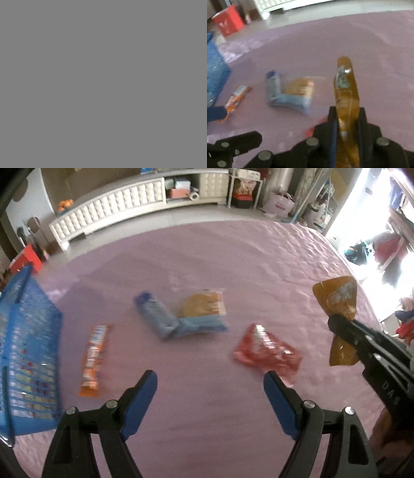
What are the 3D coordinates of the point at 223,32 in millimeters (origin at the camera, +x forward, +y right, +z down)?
(1964, -1322, -697)

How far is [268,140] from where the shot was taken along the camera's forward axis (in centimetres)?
24.9

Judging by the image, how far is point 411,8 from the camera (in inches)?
39.60

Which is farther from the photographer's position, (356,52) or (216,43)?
(216,43)

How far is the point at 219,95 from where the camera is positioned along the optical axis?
1.255ft

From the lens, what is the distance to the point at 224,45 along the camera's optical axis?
1.932ft

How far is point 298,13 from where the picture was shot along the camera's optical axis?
154.6 centimetres

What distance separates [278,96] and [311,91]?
63 mm

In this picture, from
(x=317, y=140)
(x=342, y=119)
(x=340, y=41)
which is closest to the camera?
(x=317, y=140)

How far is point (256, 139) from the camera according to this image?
14.7 cm

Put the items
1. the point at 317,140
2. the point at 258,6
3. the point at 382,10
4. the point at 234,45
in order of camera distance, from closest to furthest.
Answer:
1. the point at 317,140
2. the point at 234,45
3. the point at 382,10
4. the point at 258,6

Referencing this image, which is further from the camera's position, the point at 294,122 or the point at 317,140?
the point at 294,122

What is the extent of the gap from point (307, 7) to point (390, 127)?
1.64m

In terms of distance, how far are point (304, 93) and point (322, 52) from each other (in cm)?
12.3

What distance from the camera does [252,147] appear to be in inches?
5.44

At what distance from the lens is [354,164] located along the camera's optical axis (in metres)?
0.10

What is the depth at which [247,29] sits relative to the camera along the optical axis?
1.82m

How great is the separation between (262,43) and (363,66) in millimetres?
320

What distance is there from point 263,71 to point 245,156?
19.9 cm

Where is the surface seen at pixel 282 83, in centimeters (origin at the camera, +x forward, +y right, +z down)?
(31.6, -5.7, 0.0)

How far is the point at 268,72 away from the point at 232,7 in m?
1.96

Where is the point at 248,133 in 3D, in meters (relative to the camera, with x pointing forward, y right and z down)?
(0.145, -0.065, 0.050)

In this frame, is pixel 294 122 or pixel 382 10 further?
pixel 382 10
